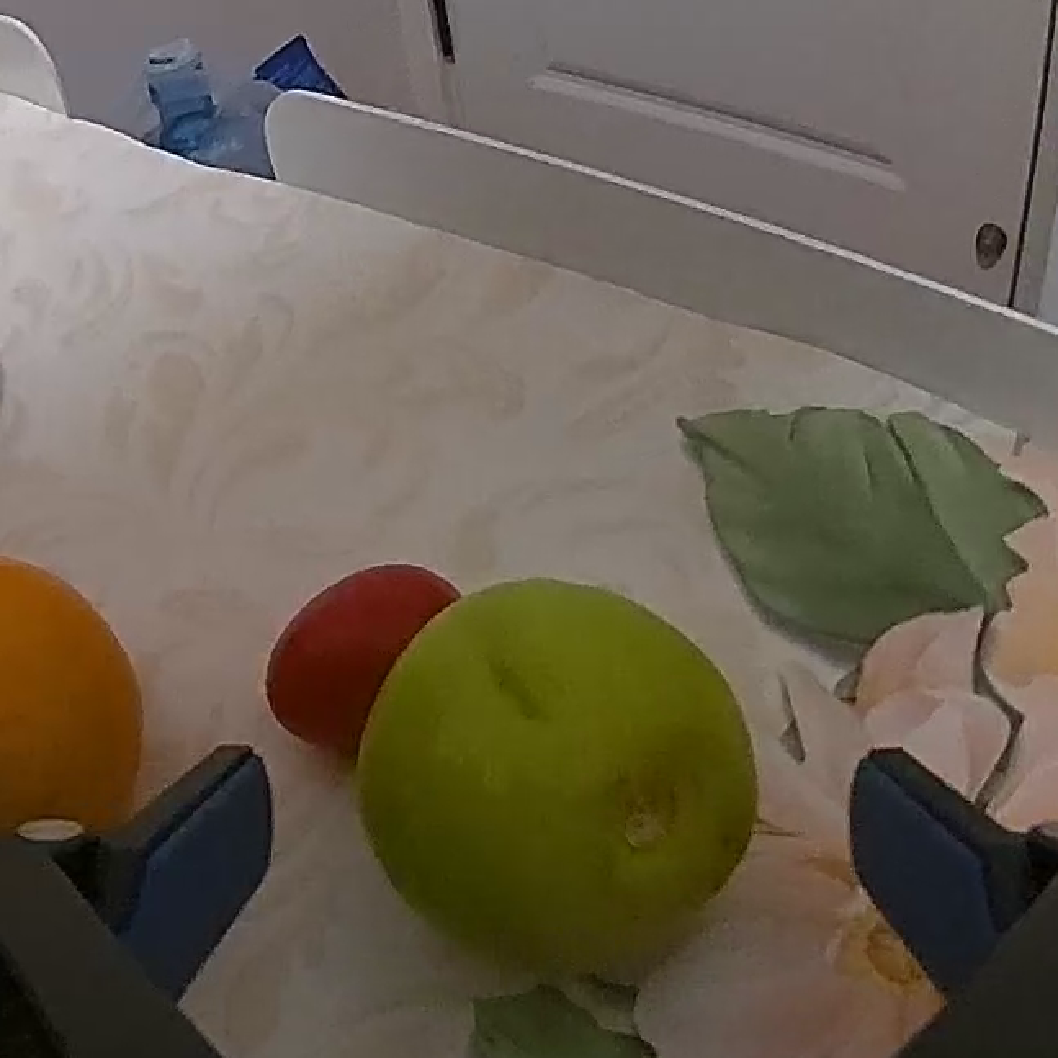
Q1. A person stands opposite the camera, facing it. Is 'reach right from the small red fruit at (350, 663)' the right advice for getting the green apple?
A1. no

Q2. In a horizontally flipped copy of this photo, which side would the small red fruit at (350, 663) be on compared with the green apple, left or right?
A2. right

